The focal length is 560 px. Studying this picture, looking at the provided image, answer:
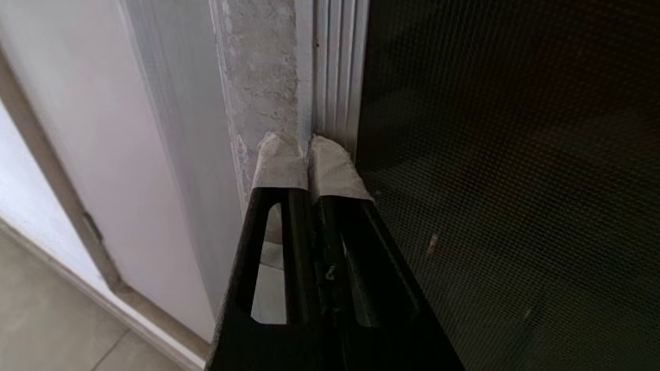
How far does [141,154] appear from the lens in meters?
0.715

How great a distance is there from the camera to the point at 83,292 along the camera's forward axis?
1487mm

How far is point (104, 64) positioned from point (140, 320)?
0.888 m

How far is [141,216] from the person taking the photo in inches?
34.84

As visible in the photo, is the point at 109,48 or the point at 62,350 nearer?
the point at 109,48

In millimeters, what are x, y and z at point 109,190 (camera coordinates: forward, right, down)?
(890, -367, 8)

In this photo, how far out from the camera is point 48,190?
3.284 feet

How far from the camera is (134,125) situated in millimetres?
664

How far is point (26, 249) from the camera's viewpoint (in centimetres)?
156.6

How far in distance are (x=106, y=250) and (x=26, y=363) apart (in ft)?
1.525

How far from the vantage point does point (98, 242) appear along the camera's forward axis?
1157mm

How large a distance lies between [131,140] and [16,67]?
0.240 meters

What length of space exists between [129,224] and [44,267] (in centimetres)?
76.9

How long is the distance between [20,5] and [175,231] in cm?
38.5

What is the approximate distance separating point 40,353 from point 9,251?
360 millimetres

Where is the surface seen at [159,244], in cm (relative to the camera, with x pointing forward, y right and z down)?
(93.3, -29.4, 10.1)

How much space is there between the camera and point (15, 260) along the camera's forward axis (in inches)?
60.97

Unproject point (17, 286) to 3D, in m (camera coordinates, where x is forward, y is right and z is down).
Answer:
(1.499, -0.890, 0.287)

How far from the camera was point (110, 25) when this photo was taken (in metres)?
0.538
